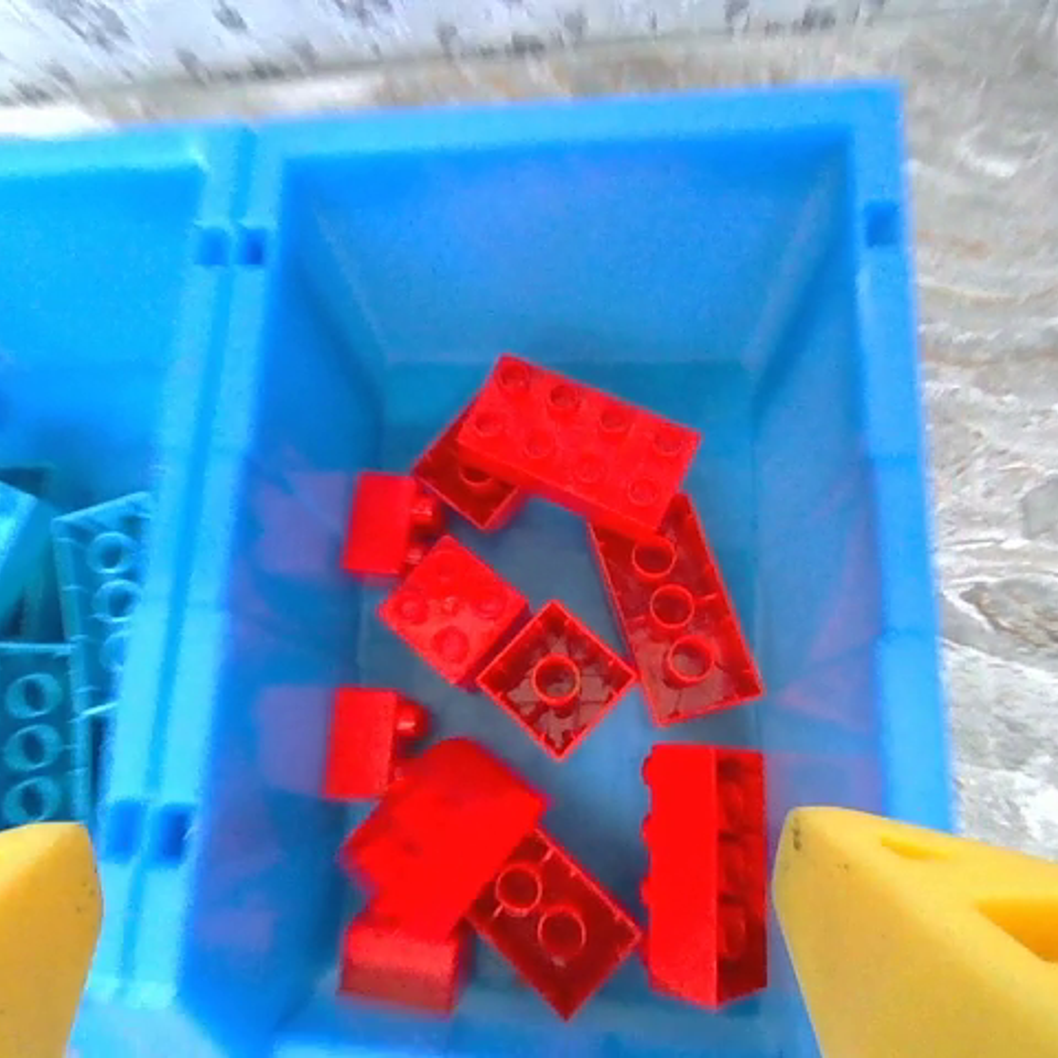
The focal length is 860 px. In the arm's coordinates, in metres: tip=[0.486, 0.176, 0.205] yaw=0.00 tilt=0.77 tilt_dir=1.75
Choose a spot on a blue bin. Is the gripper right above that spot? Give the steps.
Blue bin: at (221, 441)
Going straight down, the gripper lands at: (530, 827)
Error right in the image ≈ -0.059 m
Error up in the image ≈ 0.084 m
Image right, in the arm's axes = (cos(yaw), sin(yaw)) = (cos(0.00), sin(0.00)) = (1.000, 0.000)
Image up, in the arm's axes = (-sin(yaw), cos(yaw)) = (0.000, 1.000)
Move = error right * image right + error up * image up = -0.059 * (1.000, 0.000) + 0.084 * (0.000, 1.000) = (-0.059, 0.084) m
New position = tip + move = (0.486, 0.176) + (-0.059, 0.084) = (0.427, 0.260) m
Length of the move = sqrt((-0.059)^2 + 0.084^2) = 0.103 m
Lined up (within 0.02 m)? 0.103 >= 0.02, so no
